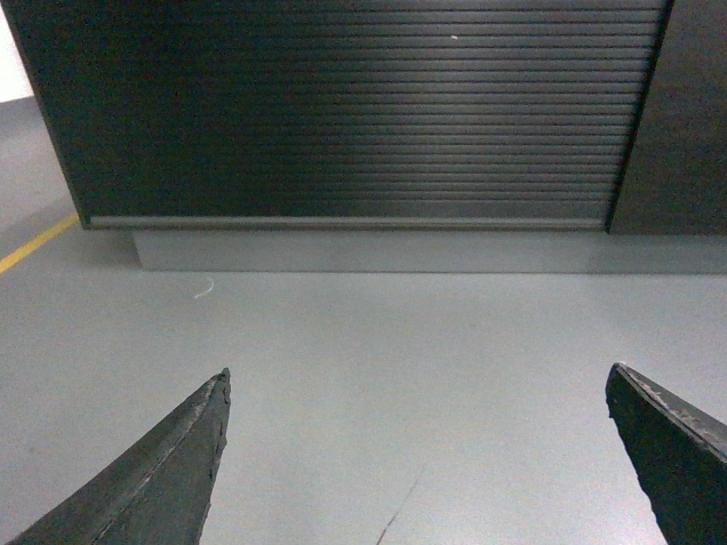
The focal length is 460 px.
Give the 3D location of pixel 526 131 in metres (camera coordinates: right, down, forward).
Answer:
(0.365, -0.315, 1.024)

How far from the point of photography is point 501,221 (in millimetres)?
1122

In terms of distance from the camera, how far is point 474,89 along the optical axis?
3.239 ft

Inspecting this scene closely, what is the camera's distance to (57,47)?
0.981m

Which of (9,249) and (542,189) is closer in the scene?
(542,189)

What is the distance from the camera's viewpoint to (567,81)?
0.973 m

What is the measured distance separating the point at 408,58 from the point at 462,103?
149 mm

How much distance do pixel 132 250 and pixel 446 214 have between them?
0.964 m

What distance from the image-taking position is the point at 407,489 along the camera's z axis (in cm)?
70.5

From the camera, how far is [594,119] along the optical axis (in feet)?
3.297

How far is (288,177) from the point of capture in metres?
1.093

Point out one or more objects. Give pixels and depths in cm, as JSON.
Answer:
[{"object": "dark side panel", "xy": [688, 112], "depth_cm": 98.2}]

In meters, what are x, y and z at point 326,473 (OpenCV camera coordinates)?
(-0.060, 0.325, 0.732)

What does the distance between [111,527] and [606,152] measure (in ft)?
3.874

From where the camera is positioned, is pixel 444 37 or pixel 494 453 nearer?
pixel 494 453

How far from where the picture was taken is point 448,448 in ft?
2.522

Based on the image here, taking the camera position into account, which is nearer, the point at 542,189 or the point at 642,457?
the point at 642,457

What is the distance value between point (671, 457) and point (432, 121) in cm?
101.8
